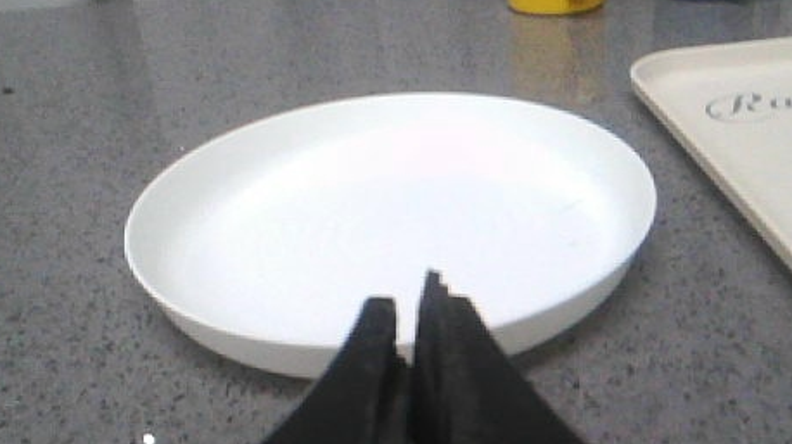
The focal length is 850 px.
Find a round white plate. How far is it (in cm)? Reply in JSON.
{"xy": [319, 209], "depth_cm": 33.8}
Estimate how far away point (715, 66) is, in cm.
44.0
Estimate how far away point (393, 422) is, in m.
0.09
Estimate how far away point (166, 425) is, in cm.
22.8
